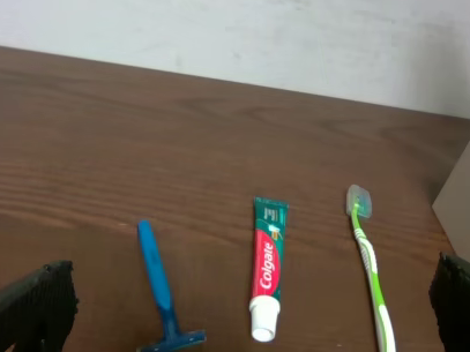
Determine the displacement, expressed in the gripper frame, that brings the fingertips to the toothbrush handle seen at 386,335.
Answer:
right 100 mm / down 166 mm / forward 108 mm
How far past the fingertips, in the pointing direction, is the red-and-teal toothpaste tube?
Answer:
219 mm
Estimate the left/right move needed to align the gripper with the red-and-teal toothpaste tube.
Answer:
right 23 mm
How far does the blue plastic razor sit from the gripper fingertips?
Answer:
194 mm
